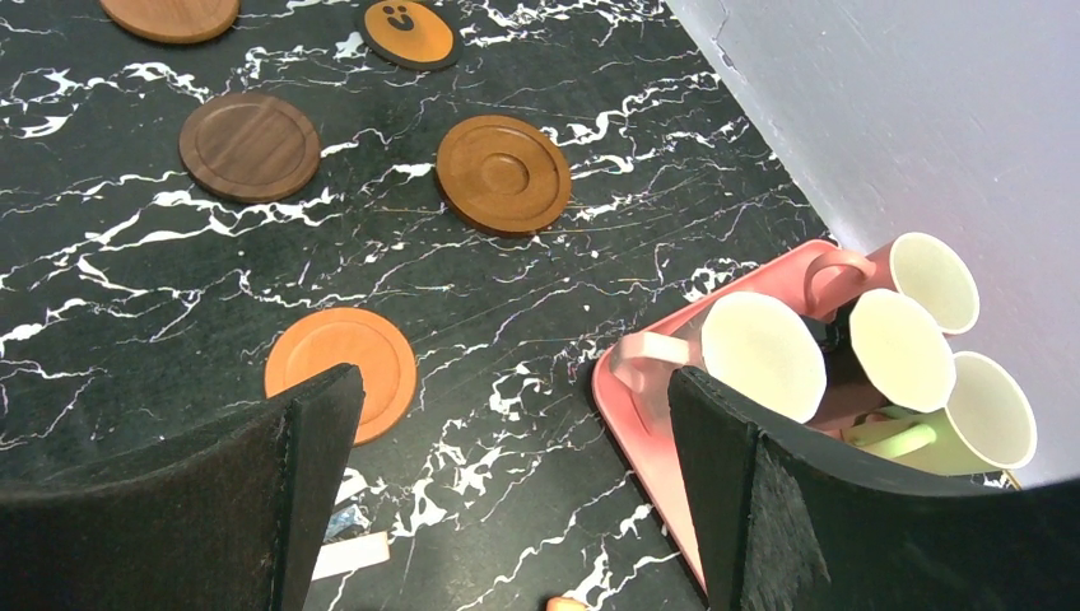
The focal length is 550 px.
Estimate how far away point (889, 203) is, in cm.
51.2
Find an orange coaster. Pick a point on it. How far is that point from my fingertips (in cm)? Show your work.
Where the fingertips would meet: at (511, 376), depth ≈ 14.9 cm
Orange coaster: at (339, 336), depth ≈ 35.2 cm
Forward = object depth - fingertip depth = 35.2 - 14.9 = 20.3 cm
Right of the fingertips ≈ -12.1 cm
Down from the fingertips ≈ -0.1 cm
Distance = √(forward² + right² + down²) = √(20.3² + (-12.1)² + (-0.1)²) = 23.6 cm
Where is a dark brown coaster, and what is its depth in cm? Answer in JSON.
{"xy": [248, 139], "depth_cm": 38.4}
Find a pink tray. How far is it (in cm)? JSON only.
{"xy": [774, 280], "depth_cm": 48.8}
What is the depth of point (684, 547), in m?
0.369
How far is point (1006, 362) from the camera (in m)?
0.483
